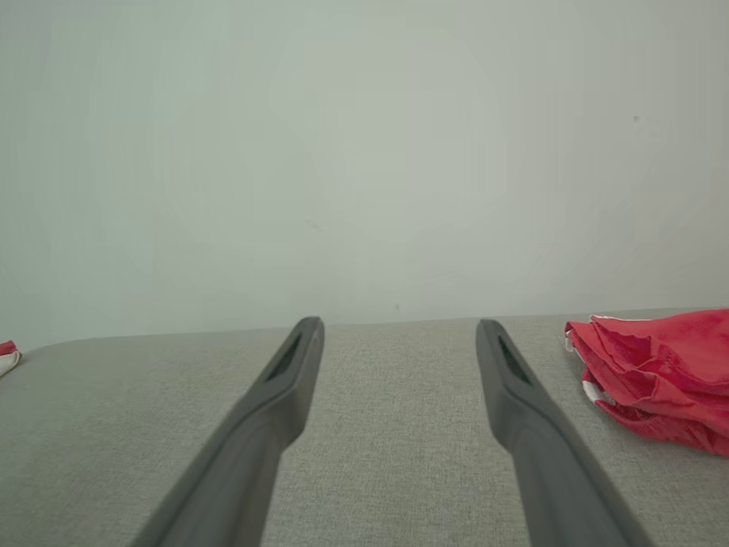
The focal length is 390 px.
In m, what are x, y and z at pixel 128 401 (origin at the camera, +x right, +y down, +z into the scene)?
(-0.214, 0.118, 0.372)

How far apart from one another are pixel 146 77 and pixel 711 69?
0.889m

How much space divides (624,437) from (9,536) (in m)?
0.400

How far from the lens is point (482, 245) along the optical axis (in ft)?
2.171

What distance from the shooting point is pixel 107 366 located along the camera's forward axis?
1.529 ft

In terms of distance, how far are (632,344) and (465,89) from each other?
477mm

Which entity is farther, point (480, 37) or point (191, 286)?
point (191, 286)

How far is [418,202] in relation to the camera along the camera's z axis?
2.163ft

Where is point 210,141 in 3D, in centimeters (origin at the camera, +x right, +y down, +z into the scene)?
(-26.7, -22.9, 70.2)

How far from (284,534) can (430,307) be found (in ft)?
1.778

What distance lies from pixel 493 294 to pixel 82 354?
2.041 feet

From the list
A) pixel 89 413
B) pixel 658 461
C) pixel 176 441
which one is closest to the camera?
pixel 658 461

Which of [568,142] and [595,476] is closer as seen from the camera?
[595,476]

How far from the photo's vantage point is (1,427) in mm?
372

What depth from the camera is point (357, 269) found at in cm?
72.9

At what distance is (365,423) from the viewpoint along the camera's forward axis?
0.948 ft

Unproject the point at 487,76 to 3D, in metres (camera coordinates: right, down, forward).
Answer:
(0.186, -0.298, 0.569)

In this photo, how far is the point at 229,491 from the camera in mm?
66

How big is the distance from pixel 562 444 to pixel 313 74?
66.7cm

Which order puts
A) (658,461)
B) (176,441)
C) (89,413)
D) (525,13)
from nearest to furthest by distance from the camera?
1. (658,461)
2. (176,441)
3. (89,413)
4. (525,13)

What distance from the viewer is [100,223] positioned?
812mm

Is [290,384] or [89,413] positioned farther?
[89,413]

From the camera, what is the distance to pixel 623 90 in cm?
53.3
